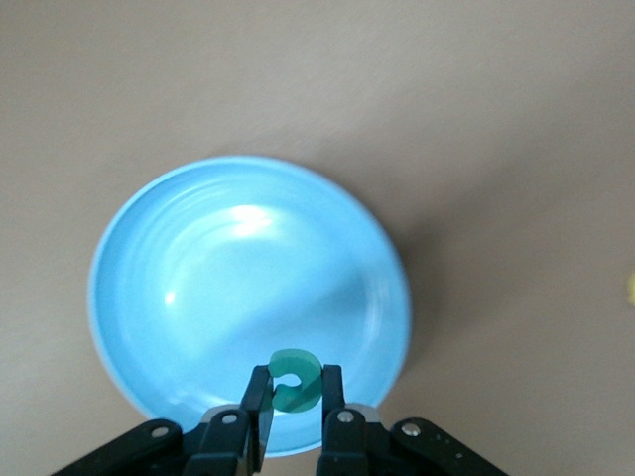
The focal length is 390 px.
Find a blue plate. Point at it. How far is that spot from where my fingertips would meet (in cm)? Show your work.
Where the fingertips would meet: at (296, 387), depth ≈ 16.4 cm
Blue plate: at (236, 260), depth ≈ 24.4 cm
Forward = object depth - fingertip depth = 24.4 - 16.4 = 8.0 cm
Right of the fingertips ≈ -4.3 cm
Down from the fingertips ≈ -5.1 cm
Distance = sqrt(forward^2 + right^2 + down^2) = sqrt(8.0^2 + (-4.3)^2 + (-5.1)^2) = 10.4 cm
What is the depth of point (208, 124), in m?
0.23
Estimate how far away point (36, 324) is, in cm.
27.2
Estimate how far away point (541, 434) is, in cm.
26.5
